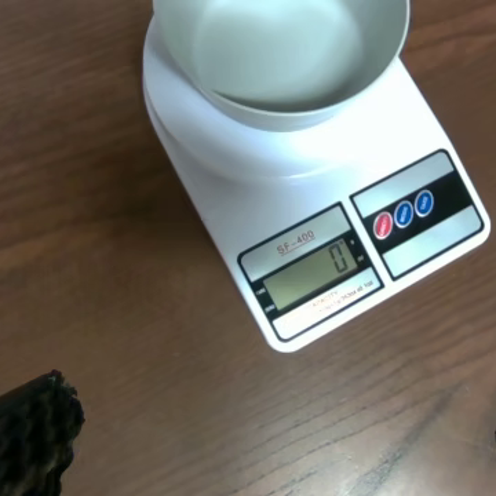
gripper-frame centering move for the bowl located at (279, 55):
Left by 8 mm; up by 59 mm.
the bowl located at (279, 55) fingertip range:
209 mm.
